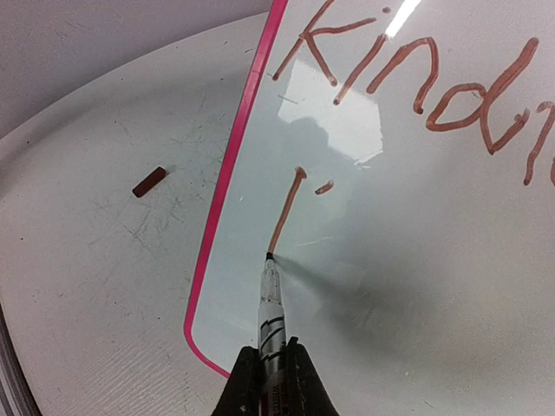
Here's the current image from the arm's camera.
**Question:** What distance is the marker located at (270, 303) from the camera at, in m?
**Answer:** 0.109 m.

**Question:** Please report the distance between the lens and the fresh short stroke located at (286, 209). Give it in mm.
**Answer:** 131 mm.

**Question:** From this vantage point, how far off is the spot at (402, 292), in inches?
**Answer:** 4.7 in.

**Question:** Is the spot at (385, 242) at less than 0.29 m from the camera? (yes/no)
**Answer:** Yes.

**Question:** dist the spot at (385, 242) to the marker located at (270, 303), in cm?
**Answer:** 5.2 cm.

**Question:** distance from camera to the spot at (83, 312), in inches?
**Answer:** 9.0 in.

